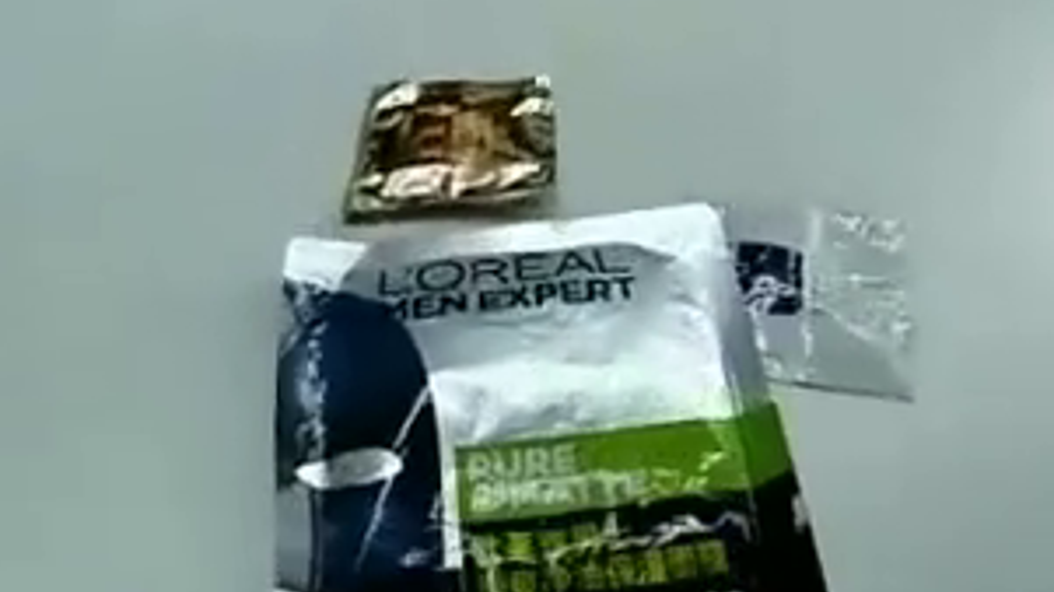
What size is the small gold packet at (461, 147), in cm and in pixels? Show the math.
Real size ≈ 6.2 cm
Edge pixels: (357, 151), (549, 145)
Size in the image = √((549 - 357)² + (151 - 145)²) = 192 px
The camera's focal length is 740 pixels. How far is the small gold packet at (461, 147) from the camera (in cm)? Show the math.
Distance from the camera = focal length × real size / size in the image = 740 × 6.2 / 192 = 23.9 cm
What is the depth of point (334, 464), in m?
0.16
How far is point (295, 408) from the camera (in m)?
0.17
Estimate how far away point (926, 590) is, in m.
0.14
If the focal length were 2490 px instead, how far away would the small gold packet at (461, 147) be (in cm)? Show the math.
Distance from the camera = focal length × real size / size in the image = 2490 × 6.2 / 192 = 80.4 cm
